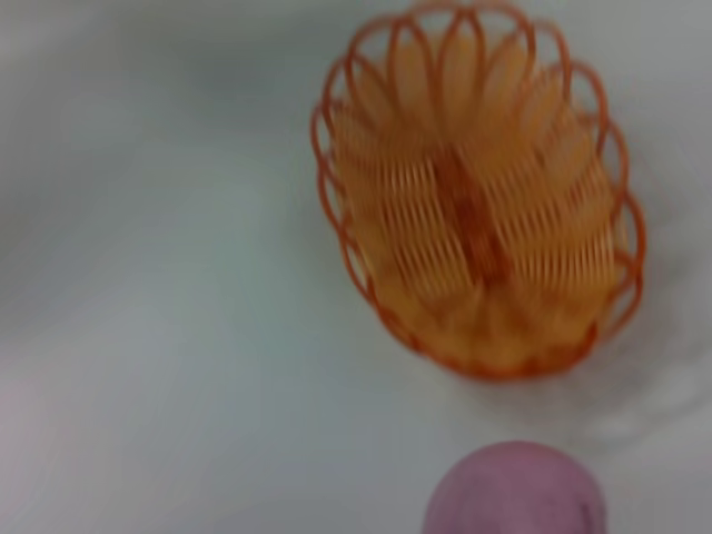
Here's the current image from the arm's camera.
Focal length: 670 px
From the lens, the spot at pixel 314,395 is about 0.308 m away.
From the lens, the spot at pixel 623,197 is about 0.318 m away.
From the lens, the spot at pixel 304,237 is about 0.343 m away.
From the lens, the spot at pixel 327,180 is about 0.352 m away.
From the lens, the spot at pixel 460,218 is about 0.319 m away.
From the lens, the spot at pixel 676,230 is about 0.311 m away.
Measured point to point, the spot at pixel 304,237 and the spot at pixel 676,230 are 0.177 m apart.
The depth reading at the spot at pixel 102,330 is 0.340 m.
